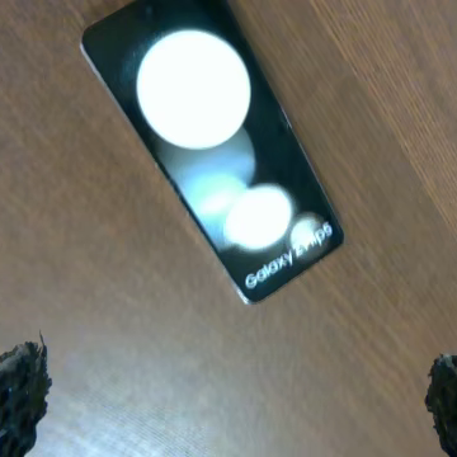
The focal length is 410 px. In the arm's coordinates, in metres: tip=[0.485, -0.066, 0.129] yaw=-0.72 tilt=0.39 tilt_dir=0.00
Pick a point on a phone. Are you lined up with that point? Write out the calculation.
Phone: pixel (165, 50)
Going straight down, the gripper lands at: (168, 238)
Offset right in the picture ≈ 0.001 m
Offset up in the picture ≈ 0.099 m
Picture right, in the arm's axes = (cos(yaw), sin(yaw)) = (cos(-0.72), sin(-0.72)) = (0.752, -0.659)
Picture up, in the arm's axes = (-sin(yaw), cos(yaw)) = (0.659, 0.752)
Move = offset right × picture right + offset up × picture up = 0.001 × (0.752, -0.659) + 0.099 × (0.659, 0.752) = (0.066, 0.074) m
Target = tip + move = (0.485, -0.066) + (0.066, 0.074) = (0.551, 0.008) m
Distance to move = √(0.066² + 0.074²) = 0.099 m
Lined up (within 0.02 m)? 0.099 ≥ 0.02, so no
